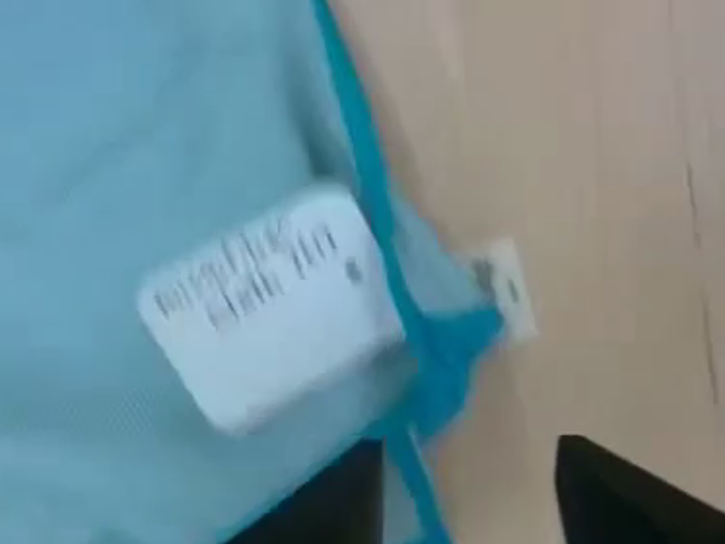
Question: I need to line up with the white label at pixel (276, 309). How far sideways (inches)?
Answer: left 1.6 inches

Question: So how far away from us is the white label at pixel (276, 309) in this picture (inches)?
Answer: ~5.9 inches

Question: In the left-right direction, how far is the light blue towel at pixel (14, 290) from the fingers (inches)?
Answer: left 4.3 inches

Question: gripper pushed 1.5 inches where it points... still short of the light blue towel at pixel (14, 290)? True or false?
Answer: true

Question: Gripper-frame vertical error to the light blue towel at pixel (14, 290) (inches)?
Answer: up 0.7 inches

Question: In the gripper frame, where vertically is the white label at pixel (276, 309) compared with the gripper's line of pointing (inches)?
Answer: up 0.6 inches

